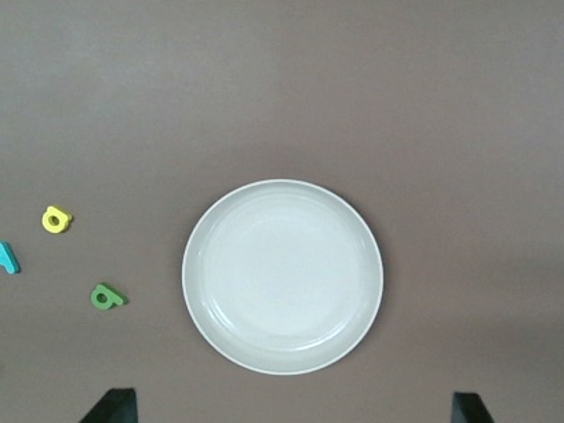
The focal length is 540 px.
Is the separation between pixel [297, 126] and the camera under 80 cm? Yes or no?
Yes
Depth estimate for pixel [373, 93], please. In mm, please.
515 mm
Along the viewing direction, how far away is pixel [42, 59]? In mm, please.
556 mm
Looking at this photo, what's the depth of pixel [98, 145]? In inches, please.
22.1 in
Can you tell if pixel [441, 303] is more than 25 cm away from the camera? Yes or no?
Yes
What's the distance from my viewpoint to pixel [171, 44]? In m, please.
0.536 m
